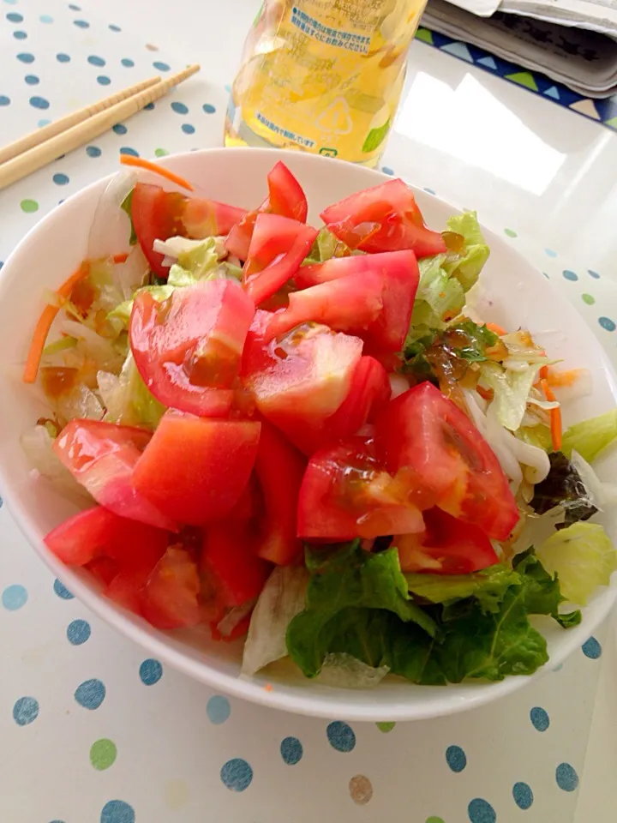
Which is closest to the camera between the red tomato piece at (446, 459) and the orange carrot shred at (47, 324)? The red tomato piece
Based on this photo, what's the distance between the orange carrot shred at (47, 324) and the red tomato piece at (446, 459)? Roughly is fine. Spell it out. Thirteen centimetres
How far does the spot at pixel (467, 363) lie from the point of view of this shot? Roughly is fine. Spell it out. Thirty centimetres
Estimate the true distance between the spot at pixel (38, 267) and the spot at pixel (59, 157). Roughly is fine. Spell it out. Eleven centimetres
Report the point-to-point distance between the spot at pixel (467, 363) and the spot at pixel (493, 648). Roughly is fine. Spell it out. Nine centimetres
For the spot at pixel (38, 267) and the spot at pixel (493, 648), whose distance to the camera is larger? The spot at pixel (38, 267)
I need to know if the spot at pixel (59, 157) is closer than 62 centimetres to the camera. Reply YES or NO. YES
